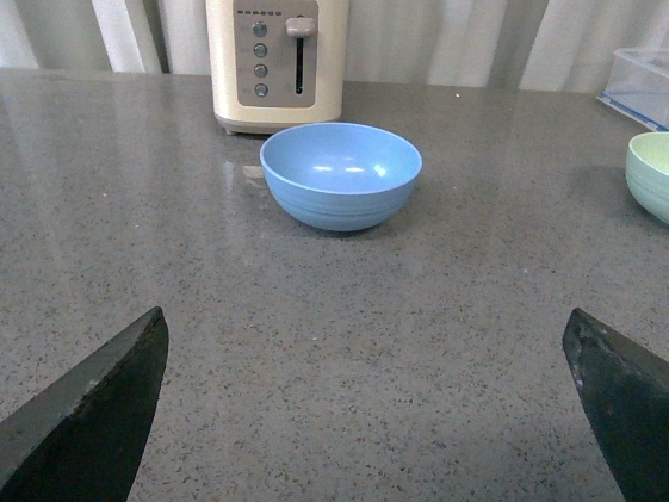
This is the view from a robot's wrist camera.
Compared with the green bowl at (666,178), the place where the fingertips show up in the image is lower.
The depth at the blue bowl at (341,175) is 48.1 cm.
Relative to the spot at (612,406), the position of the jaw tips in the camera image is higher.
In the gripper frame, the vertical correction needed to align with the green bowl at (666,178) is 10.0 cm down.
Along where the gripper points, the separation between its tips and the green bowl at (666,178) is 29.7 cm.
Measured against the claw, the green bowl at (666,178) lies right.
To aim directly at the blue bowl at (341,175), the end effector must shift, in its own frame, down.
